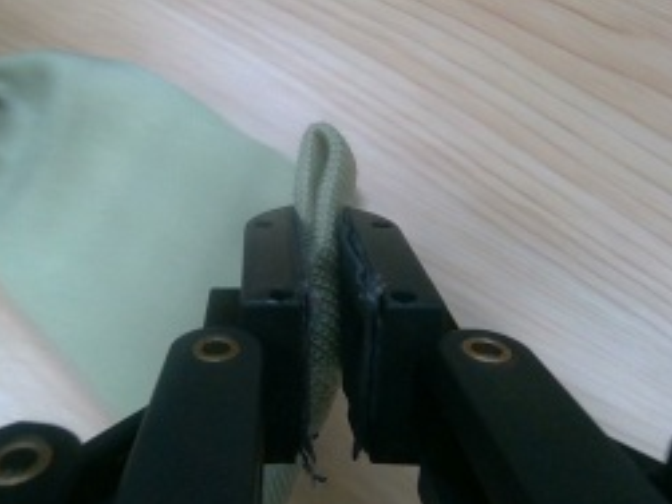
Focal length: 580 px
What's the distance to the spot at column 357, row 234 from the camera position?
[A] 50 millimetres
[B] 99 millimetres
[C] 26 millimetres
[B]
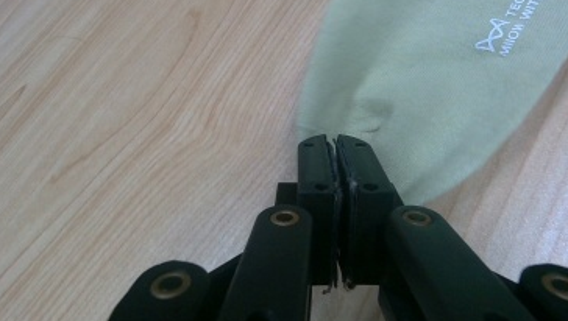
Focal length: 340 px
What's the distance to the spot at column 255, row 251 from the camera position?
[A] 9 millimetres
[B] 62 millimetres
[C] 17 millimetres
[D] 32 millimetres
[B]
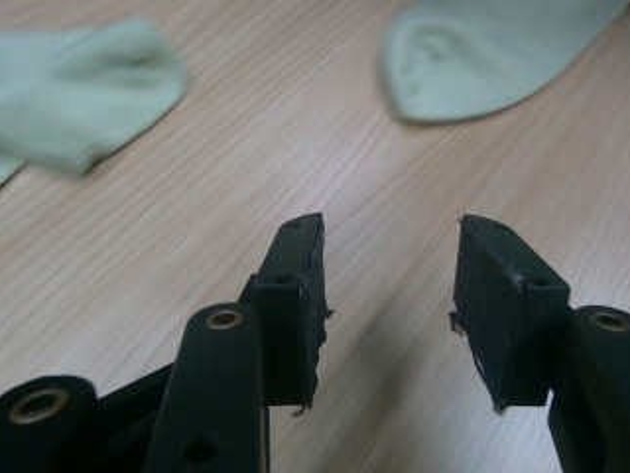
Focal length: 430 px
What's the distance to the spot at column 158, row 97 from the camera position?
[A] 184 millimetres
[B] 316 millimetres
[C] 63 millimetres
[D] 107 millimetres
[A]
